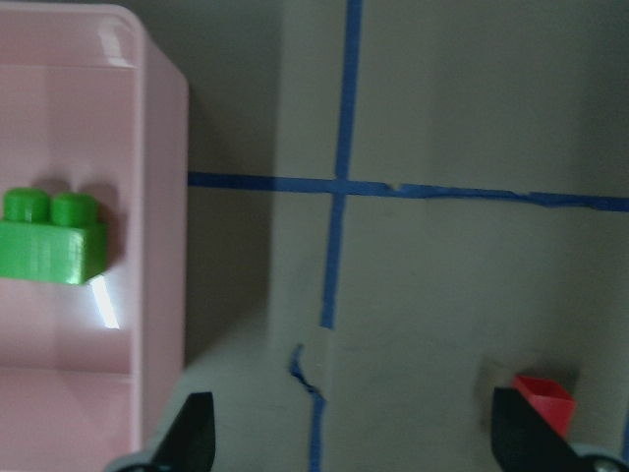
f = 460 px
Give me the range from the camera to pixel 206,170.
about 31.2 centimeters
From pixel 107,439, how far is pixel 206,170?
about 17.8 centimeters
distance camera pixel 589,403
about 33.9 centimeters
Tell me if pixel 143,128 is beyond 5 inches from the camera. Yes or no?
yes
